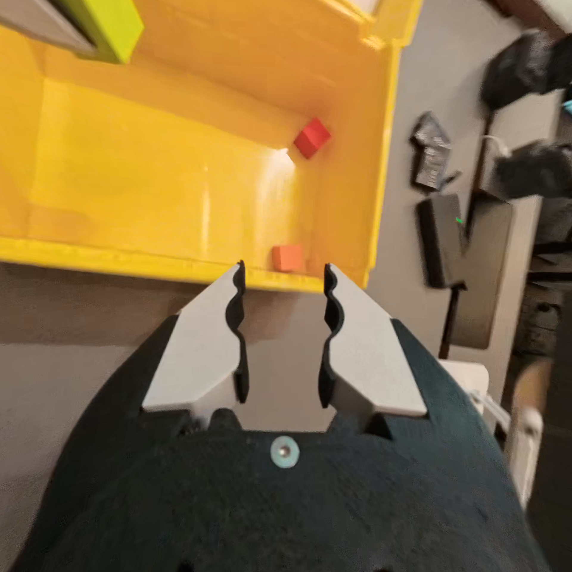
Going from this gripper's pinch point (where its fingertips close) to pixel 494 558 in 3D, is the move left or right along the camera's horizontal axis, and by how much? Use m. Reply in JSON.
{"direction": "right", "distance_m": 0.033}

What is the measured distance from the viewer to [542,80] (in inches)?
13.56

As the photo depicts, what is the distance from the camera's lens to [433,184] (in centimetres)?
33.6

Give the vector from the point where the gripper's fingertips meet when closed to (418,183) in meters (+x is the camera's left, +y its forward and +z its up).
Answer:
(-0.185, 0.181, 0.128)

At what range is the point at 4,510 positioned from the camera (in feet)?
0.69

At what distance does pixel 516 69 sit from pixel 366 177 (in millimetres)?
343

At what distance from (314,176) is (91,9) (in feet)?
0.74

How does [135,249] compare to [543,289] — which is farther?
[543,289]

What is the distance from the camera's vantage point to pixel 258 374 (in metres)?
0.28

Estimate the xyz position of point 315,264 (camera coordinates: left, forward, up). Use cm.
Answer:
(-3.4, 27.5, 2.4)

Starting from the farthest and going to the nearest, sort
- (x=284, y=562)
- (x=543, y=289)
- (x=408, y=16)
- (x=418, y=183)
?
(x=543, y=289), (x=418, y=183), (x=408, y=16), (x=284, y=562)

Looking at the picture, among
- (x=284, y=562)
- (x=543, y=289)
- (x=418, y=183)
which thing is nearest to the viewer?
(x=284, y=562)

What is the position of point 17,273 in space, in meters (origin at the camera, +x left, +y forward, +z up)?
(0.228, 0.204, 0.011)

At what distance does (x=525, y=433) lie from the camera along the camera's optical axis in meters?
0.23

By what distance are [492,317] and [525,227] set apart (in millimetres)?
177

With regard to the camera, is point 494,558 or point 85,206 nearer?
point 494,558

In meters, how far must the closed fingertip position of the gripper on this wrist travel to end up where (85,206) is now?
0.20

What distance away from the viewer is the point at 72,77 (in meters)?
0.21

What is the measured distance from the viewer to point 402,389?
6.6 cm

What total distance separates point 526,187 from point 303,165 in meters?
0.37

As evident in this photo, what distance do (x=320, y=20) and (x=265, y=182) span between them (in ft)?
0.43

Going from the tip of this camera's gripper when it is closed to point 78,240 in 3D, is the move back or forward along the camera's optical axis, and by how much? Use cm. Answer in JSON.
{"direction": "forward", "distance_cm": 6.2}

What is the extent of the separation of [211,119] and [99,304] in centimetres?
21.4

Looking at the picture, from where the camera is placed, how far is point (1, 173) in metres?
0.17

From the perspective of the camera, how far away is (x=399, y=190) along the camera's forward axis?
0.34 m

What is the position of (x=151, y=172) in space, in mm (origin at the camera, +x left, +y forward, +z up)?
(130, 232, 110)
